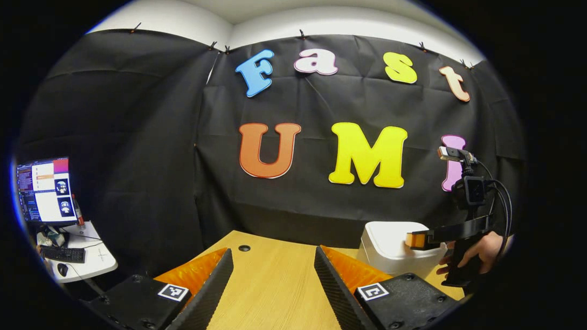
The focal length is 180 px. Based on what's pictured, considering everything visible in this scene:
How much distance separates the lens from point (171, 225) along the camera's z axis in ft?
2.111

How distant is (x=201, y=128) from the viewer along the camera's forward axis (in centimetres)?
83.4

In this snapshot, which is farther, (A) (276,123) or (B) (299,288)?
(A) (276,123)

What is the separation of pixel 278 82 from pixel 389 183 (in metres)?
0.810

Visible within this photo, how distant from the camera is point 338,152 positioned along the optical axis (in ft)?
2.513

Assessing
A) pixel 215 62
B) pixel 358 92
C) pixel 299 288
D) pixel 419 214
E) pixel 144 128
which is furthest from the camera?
pixel 215 62

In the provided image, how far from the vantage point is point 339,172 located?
0.758m

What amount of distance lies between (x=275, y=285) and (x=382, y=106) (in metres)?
0.947

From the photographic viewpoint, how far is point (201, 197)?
815 mm

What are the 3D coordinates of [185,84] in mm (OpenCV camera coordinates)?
(-591, -537, 727)

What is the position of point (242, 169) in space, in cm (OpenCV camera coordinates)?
(-25.6, 2.1, 83.4)

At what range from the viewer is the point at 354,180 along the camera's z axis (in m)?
0.739

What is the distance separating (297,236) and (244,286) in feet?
1.451

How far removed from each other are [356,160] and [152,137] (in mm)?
954

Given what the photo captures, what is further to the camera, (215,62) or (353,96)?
(215,62)

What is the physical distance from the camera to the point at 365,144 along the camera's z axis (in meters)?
0.738

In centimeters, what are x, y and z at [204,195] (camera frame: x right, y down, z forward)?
(-47.9, 18.2, 82.5)

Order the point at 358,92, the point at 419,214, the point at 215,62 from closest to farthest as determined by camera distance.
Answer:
the point at 419,214
the point at 358,92
the point at 215,62

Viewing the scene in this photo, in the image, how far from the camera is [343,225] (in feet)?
2.412

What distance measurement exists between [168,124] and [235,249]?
73.6 centimetres

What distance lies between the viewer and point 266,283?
0.395 m

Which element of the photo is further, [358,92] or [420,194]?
[358,92]

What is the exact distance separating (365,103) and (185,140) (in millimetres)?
940
